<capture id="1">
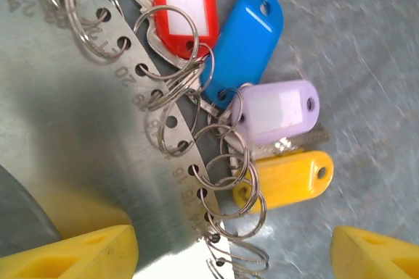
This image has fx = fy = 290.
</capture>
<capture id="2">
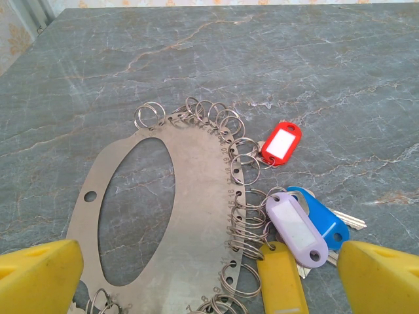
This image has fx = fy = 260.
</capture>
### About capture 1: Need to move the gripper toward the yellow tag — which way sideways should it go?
Right.

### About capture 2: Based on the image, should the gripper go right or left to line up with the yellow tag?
Right.

